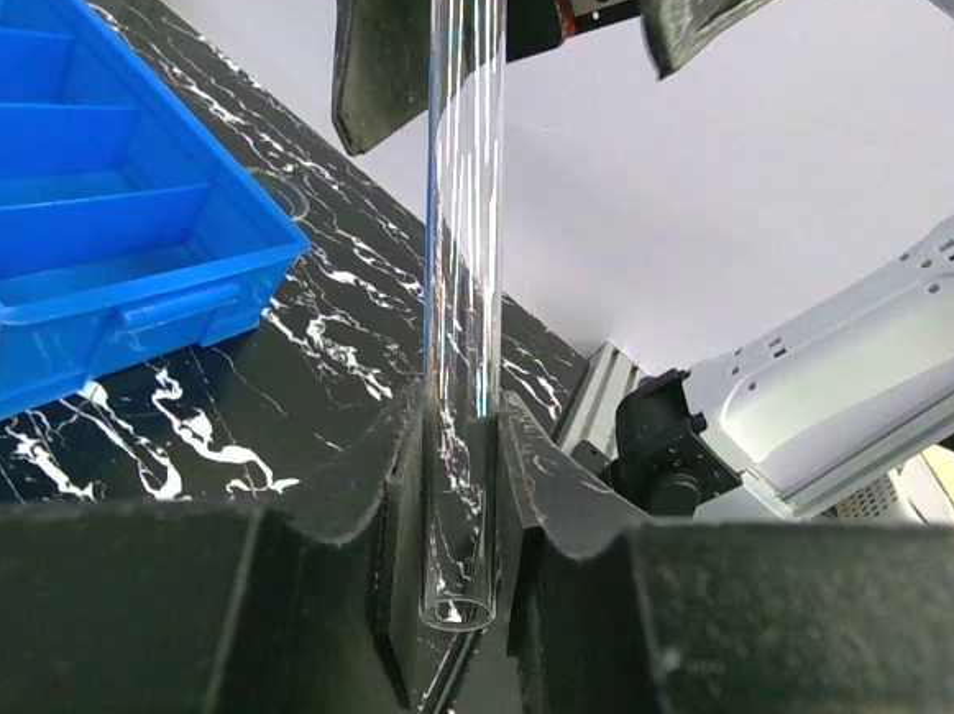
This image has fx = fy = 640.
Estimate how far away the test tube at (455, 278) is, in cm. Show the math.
True size ≈ 1.4 cm
Endpoints: (425, 278), (499, 279)
Size in pixels = √((499 − 425)² + (279 − 278)²) = 74 px
Distance from the camera = focal length × true size ÷ size in pixels = 640 × 1.4 ÷ 74 = 12.1 cm
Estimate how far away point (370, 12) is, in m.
0.181
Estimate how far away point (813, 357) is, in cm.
37.8
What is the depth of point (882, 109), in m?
0.597
